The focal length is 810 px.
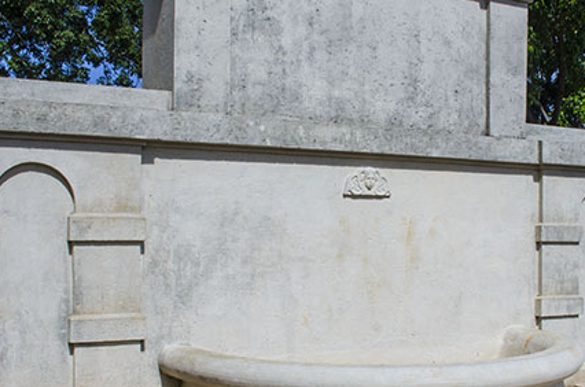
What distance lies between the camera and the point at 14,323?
557 cm

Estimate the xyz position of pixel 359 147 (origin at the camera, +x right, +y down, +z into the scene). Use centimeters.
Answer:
(51, -35, 620)

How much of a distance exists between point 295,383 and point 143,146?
203 cm

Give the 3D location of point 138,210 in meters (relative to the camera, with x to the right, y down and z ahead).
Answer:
(-1.07, 0.12, 5.80)

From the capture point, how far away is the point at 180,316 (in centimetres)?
587

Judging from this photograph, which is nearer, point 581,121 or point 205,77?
point 205,77

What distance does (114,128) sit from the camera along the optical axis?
18.7 ft

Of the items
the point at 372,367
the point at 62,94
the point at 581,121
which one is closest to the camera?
the point at 372,367

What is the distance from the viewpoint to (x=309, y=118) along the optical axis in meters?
6.31

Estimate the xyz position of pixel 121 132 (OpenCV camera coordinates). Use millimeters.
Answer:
(-1154, -413, 5708)

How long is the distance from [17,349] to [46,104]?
5.36 feet

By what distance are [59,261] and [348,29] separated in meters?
2.78

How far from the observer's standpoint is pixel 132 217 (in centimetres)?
574

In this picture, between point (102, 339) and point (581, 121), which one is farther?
point (581, 121)

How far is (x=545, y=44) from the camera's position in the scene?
1951cm

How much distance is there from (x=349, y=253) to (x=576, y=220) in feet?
7.79

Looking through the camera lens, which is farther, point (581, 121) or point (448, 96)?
point (581, 121)

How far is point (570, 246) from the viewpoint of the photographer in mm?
7120

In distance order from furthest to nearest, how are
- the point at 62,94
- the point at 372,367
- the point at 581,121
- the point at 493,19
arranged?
the point at 581,121, the point at 493,19, the point at 62,94, the point at 372,367

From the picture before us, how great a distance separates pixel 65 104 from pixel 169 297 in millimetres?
1487

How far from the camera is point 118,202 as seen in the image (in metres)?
5.77

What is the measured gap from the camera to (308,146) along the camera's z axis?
6.07 metres

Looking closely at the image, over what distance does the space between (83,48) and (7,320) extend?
12.0m
